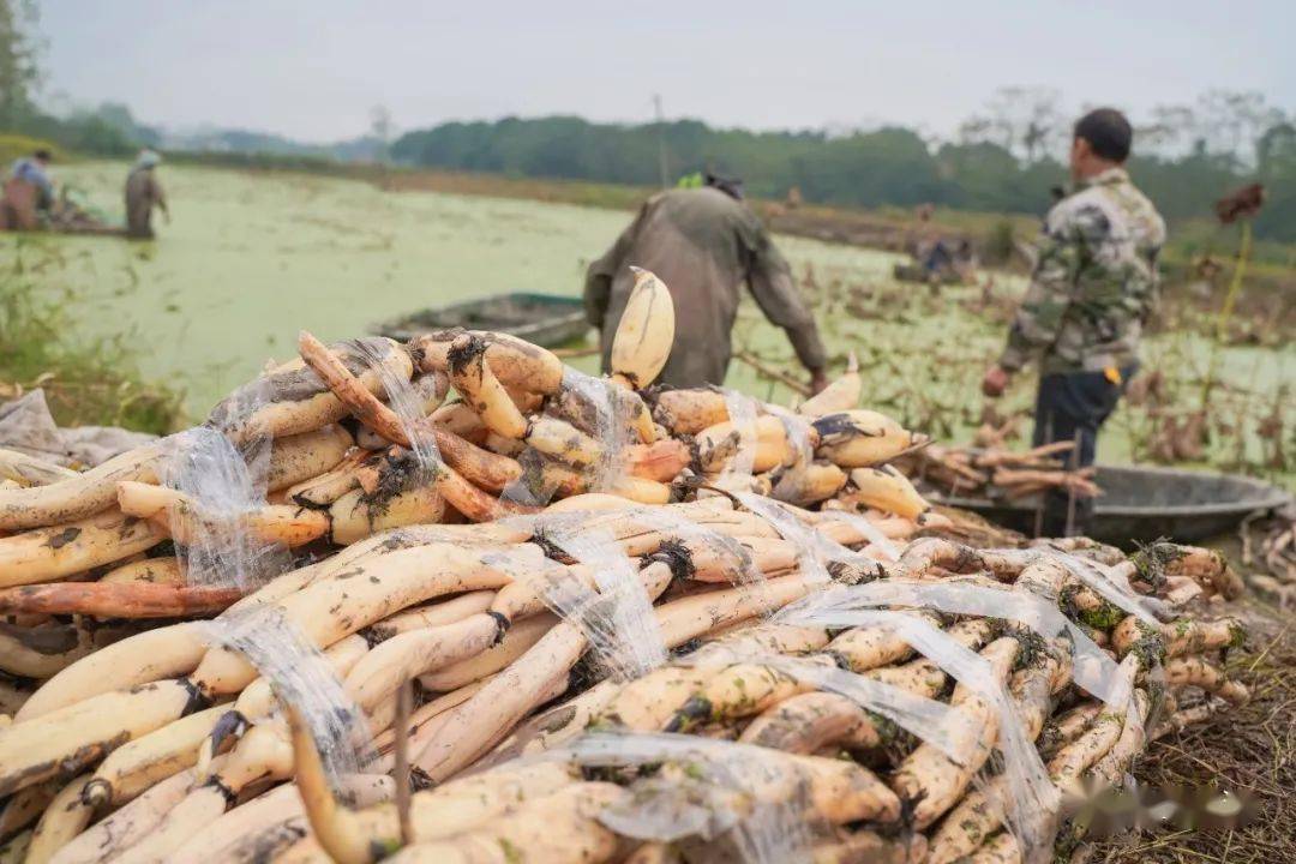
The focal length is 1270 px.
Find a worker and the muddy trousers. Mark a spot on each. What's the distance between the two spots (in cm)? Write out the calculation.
Worker: at (1086, 303), depth ~ 461.3 cm
Muddy trousers: at (1079, 424), depth ~ 477.6 cm
Gap across the image ~ 44.3 cm
Depth gap = 477.6 - 461.3 = 16.3 cm
Straight-line distance = sqrt(gap across the image**2 + depth gap**2) = sqrt(44.3**2 + 16.3**2) = 47.2 cm
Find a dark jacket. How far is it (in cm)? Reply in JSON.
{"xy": [701, 280], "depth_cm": 439.3}
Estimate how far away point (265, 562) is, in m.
2.392
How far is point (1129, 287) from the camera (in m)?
4.576
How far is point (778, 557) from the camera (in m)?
2.538
